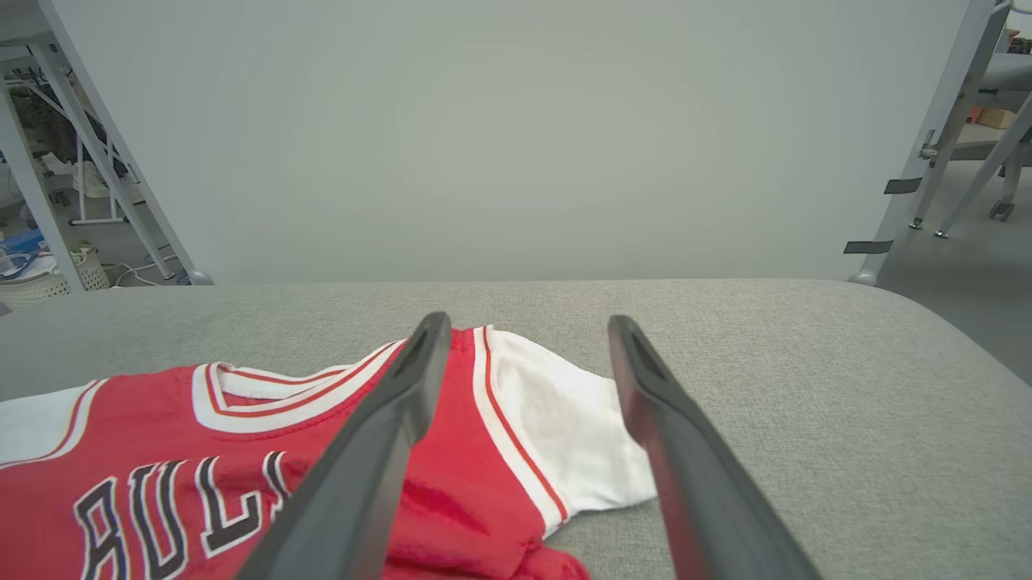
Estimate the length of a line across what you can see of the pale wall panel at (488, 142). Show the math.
True size ~ 116.0 cm
Opposite edges: (127, 142), (912, 142)
Size in the image = 912 - 127 = 785 px
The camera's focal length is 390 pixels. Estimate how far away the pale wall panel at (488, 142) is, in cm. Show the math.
Depth = focal length * true size / size in the image = 390 * 116.0 / 785 = 57.6 cm
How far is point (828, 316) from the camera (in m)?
0.327
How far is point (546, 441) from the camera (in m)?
0.226
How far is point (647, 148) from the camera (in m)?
0.527
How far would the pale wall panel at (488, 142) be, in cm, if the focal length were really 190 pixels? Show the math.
Depth = focal length * true size / size in the image = 190 * 116.0 / 785 = 28.1 cm
